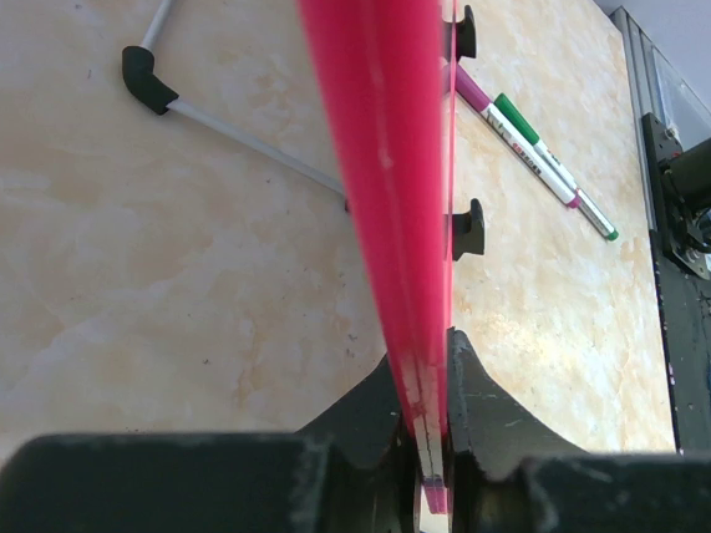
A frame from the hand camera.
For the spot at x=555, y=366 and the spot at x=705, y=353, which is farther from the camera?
the spot at x=705, y=353
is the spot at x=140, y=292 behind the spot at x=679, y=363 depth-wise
no
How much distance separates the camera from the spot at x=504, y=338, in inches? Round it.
11 in
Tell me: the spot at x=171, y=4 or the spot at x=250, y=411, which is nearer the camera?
the spot at x=250, y=411
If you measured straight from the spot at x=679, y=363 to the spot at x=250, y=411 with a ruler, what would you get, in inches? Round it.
14 in
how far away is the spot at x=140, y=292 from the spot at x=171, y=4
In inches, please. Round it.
5 in
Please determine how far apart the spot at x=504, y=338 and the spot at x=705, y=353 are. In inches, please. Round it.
10 in
